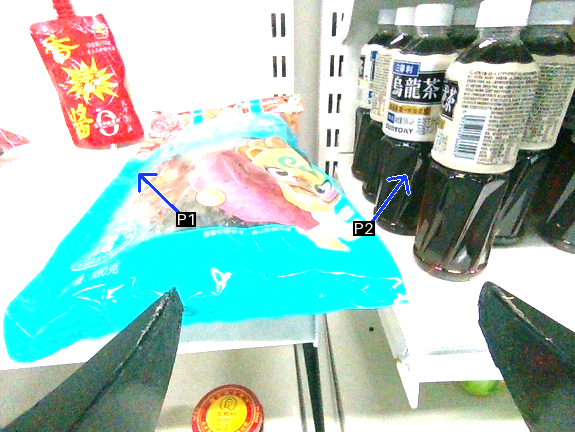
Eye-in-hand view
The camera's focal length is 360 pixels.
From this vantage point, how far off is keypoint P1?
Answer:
It's about 35 cm away.
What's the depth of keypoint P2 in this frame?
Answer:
35 cm, roughly.
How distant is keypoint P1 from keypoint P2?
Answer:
That's roughly 26 cm.
